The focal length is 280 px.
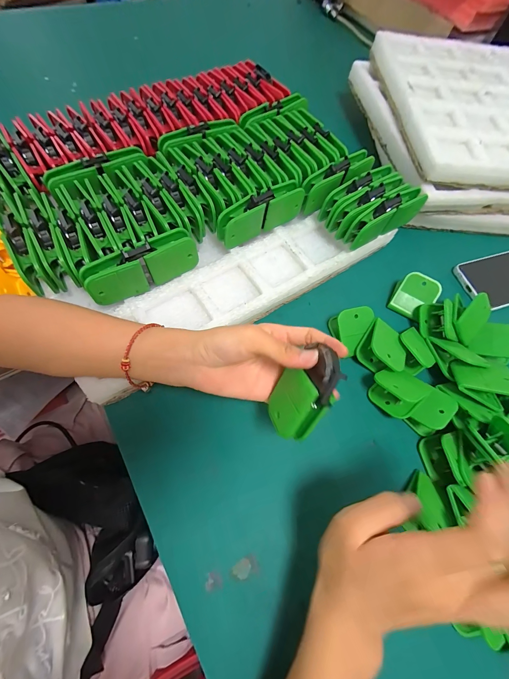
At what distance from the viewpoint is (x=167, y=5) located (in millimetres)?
693

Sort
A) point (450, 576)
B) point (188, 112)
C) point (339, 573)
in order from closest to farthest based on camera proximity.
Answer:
1. point (450, 576)
2. point (339, 573)
3. point (188, 112)

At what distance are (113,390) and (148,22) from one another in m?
0.983

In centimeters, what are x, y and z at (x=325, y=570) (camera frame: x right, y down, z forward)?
(4.9, 16.0, 19.3)

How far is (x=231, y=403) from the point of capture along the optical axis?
29.1cm

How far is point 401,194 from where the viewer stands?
348mm

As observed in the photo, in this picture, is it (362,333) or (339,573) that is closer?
(339,573)

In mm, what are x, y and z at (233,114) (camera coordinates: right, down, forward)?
(-29, -311, 386)

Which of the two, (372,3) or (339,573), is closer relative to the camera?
(339,573)

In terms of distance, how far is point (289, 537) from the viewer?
0.820ft

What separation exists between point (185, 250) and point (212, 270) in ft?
0.155

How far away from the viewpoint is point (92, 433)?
476 millimetres

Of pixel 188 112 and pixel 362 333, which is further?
pixel 188 112

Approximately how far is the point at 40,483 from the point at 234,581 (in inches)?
11.09

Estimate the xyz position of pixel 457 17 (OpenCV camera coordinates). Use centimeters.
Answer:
(40.4, -63.9, 55.5)

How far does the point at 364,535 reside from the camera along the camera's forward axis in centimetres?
17.7

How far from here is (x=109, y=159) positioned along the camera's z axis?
0.322 m

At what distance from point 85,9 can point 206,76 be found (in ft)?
1.767

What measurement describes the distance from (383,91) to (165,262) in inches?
19.27

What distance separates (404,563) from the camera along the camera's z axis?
15.8 centimetres

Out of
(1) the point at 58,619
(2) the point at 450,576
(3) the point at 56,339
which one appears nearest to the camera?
(2) the point at 450,576

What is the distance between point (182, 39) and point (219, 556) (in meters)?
1.222

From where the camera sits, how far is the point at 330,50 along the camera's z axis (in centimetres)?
76.5
